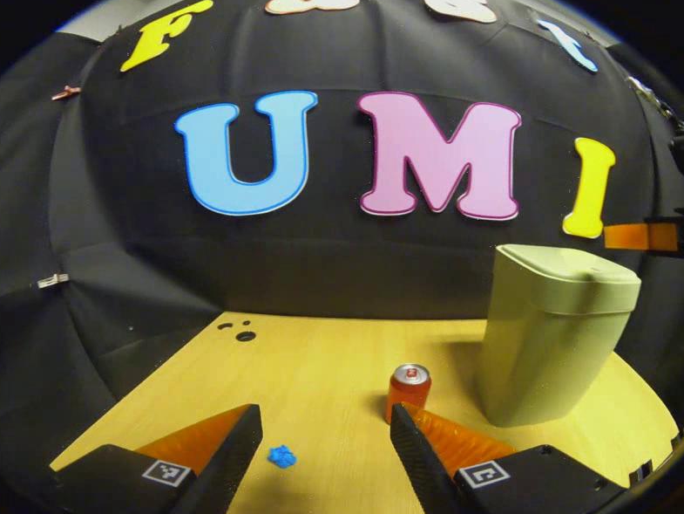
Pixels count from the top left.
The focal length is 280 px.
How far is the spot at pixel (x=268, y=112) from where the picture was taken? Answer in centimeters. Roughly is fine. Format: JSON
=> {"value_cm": 52}
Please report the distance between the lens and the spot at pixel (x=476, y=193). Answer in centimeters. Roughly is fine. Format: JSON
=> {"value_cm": 56}
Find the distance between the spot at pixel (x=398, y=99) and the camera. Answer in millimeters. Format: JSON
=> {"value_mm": 500}
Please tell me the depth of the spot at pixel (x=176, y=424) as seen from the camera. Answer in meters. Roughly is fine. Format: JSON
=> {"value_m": 0.32}
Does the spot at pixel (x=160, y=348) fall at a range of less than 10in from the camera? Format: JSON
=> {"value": false}
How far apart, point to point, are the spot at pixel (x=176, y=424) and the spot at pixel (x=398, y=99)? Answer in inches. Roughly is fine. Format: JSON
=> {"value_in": 32}
